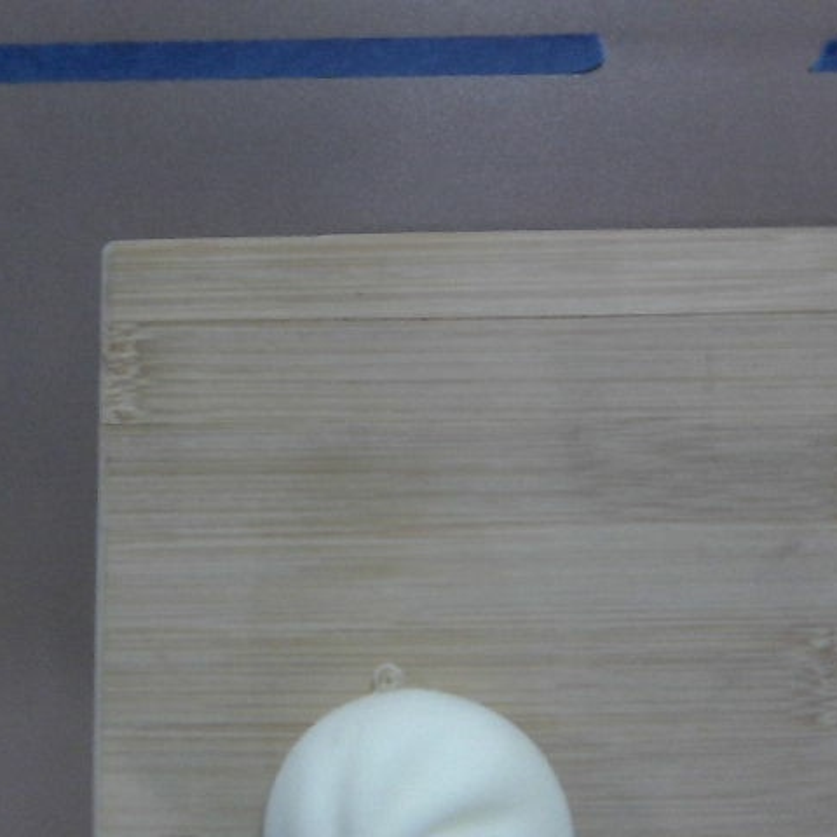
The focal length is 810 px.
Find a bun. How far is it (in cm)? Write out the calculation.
Position in the image: (417, 769)
Opposite edges: (283, 762), (548, 762)
Apparent span = 548 − 283 = 265 px
Actual span ≈ 5.3 cm
Distance from the camera = focal length × actual span ÷ apparent span = 810 × 5.3 ÷ 265 = 16.2 cm
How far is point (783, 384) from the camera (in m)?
0.18
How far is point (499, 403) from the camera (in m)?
0.18
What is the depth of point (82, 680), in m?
0.19
